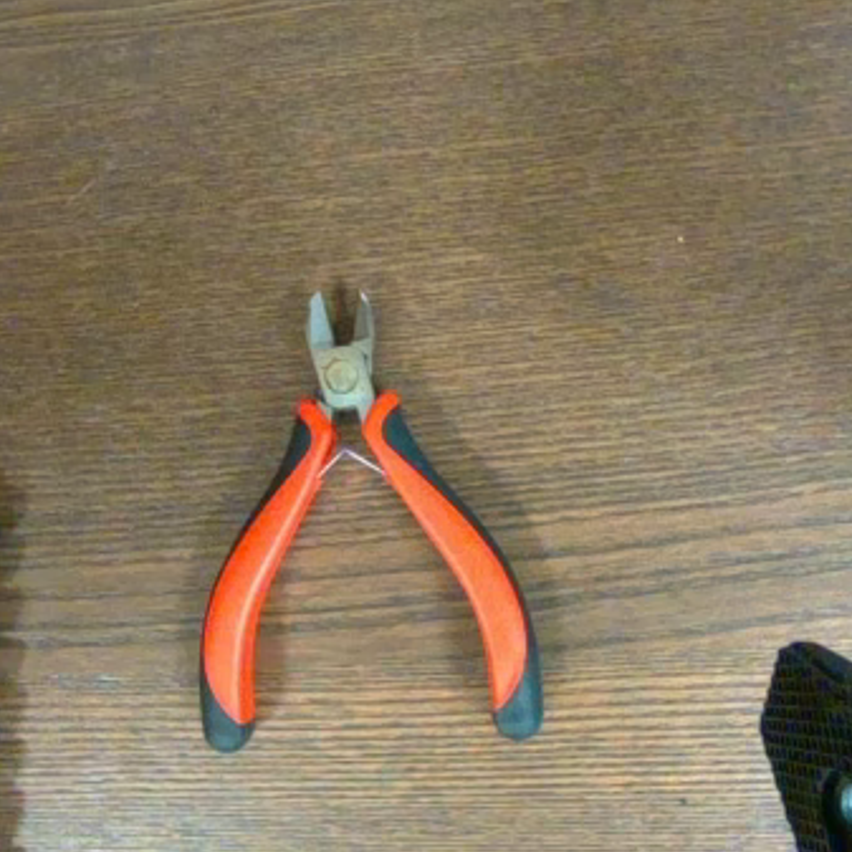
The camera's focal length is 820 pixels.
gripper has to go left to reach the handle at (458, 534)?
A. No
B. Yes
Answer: A
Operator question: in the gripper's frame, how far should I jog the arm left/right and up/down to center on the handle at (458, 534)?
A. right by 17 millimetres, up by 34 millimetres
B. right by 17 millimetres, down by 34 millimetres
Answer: B
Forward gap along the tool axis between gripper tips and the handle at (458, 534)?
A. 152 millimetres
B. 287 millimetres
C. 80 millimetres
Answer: C
